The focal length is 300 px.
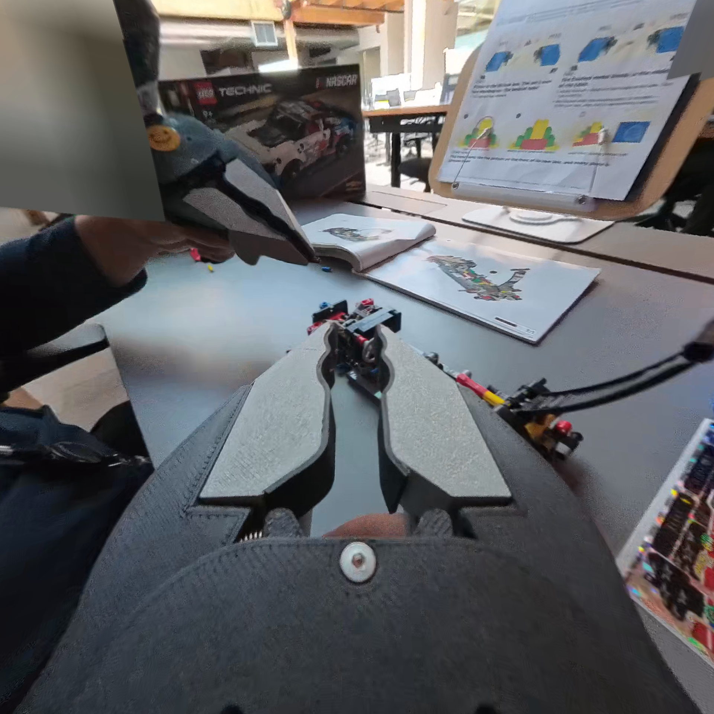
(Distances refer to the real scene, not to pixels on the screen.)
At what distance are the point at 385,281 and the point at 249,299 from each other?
18.9 centimetres

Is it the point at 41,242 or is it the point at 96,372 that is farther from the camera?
the point at 96,372

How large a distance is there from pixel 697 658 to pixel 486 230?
55.2cm

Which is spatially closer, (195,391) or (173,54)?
(195,391)

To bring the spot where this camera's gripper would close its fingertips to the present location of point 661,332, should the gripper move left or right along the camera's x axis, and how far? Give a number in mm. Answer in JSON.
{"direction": "right", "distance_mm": 300}

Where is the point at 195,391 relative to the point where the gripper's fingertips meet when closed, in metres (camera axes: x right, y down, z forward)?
(-0.152, 0.047, 0.129)

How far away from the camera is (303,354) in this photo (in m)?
0.110

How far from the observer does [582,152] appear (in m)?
0.396

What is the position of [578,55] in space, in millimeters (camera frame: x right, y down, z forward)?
(296, -404, 401)

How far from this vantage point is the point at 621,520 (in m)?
0.173

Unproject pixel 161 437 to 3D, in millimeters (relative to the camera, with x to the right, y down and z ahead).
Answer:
(-160, 66, 245)

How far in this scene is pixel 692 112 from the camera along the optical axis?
1.094ft

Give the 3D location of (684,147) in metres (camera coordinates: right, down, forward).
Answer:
(0.371, -0.238, 0.340)

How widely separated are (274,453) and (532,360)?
10.81 inches

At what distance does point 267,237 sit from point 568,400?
9.04 inches

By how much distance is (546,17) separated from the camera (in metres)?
0.425

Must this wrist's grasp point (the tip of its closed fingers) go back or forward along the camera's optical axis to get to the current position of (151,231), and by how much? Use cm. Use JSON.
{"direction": "forward", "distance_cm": 11.3}

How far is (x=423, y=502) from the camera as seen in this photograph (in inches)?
2.69

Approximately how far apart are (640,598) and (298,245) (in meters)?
0.297

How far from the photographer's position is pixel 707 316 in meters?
0.308

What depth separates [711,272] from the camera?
37.2 cm

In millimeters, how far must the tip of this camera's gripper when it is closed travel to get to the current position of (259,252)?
140

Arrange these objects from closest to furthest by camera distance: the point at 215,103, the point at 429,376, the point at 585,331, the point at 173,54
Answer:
1. the point at 429,376
2. the point at 585,331
3. the point at 215,103
4. the point at 173,54

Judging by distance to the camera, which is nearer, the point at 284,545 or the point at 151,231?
the point at 284,545

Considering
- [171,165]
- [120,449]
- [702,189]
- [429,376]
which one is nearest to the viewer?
[429,376]

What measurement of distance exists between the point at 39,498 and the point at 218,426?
8.66 inches

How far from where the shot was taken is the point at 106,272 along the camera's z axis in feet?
0.995
